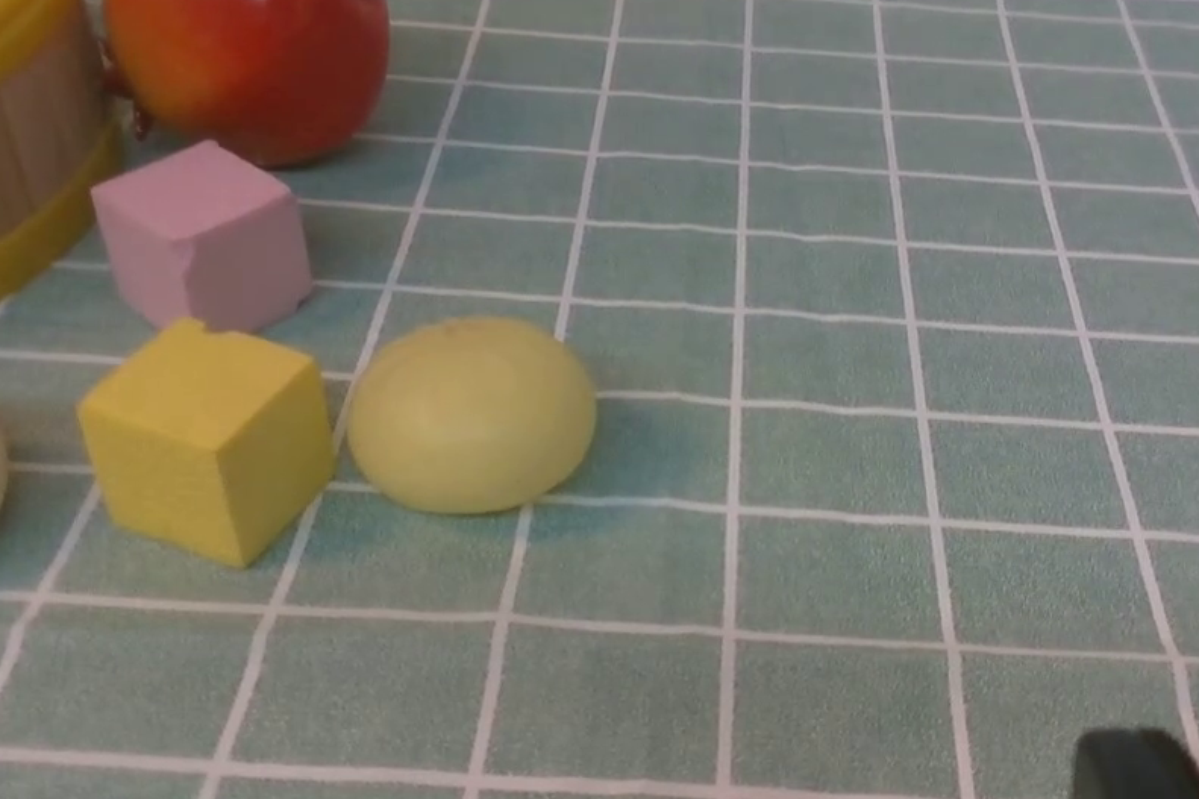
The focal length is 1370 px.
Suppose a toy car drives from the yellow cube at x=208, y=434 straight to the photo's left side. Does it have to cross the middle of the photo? no
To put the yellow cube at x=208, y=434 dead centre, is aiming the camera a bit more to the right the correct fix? no
